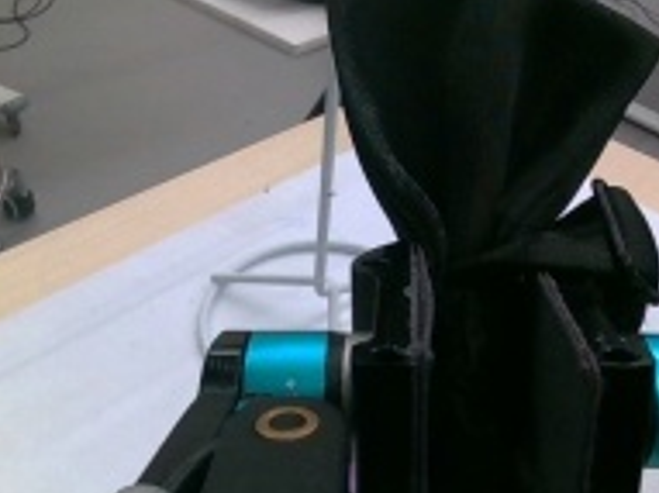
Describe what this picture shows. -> A black robotic gripper with turquoise parts holds a piece of black fabric over a table with a white covering, with a thin pale stand behind it.
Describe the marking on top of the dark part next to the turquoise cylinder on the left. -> a copper-coloured ring
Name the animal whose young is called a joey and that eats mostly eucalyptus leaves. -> the koala
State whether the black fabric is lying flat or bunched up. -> The black fabric is bunched up and pinched together between the gripper's jaws.
Does the camera see the surface at (446, 367) from a shorter distance than the surface at (298, 118)? -> Yes
